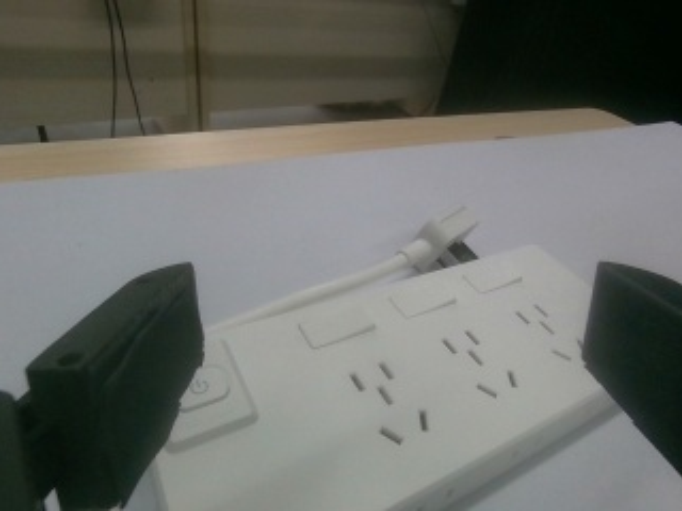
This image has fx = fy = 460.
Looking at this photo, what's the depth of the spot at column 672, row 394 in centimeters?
About 7.1 cm

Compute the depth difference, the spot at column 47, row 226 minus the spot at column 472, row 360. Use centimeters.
About 6.9 cm

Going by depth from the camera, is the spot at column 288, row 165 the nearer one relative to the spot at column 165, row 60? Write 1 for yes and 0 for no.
1

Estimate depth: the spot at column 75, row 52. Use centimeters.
About 117.0 cm

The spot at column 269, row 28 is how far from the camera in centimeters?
About 136.9 cm

